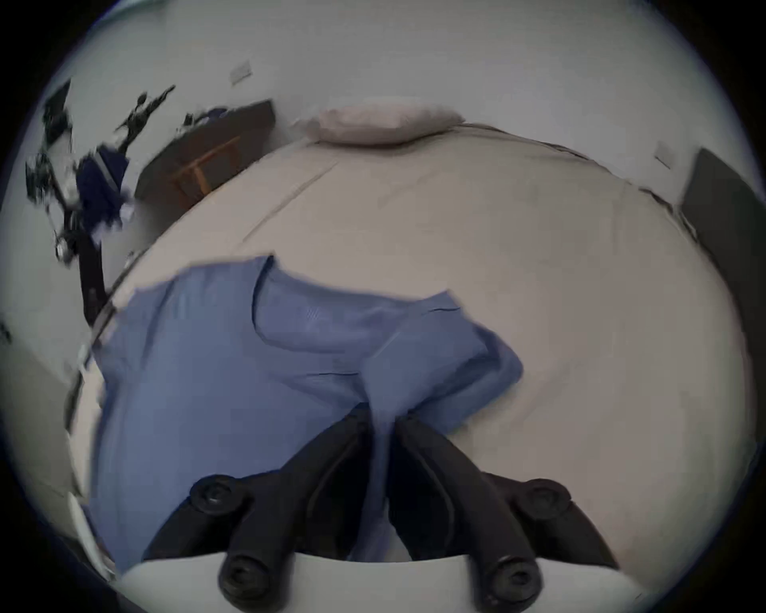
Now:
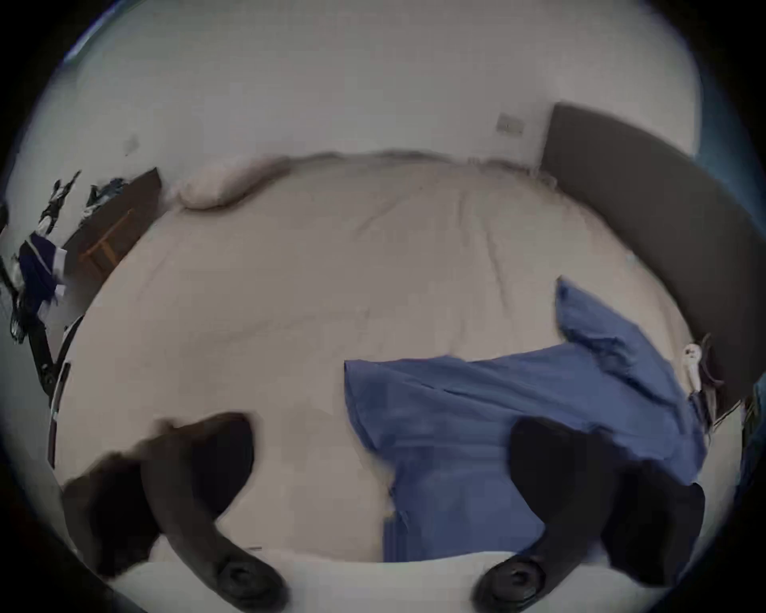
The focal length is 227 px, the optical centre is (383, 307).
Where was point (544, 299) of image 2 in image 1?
out of view
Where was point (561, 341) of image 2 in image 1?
out of view
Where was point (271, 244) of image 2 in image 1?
[521, 219]
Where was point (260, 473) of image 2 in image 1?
out of view
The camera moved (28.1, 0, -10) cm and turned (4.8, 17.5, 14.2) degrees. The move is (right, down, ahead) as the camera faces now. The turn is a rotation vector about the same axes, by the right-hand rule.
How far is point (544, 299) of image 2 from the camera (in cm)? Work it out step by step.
Match in image 1: out of view, so can't triangulate
Depth by eye ≈ 29.0 cm
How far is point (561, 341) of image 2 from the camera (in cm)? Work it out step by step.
Match in image 1: out of view, so can't triangulate
Depth by eye ≈ 24.3 cm
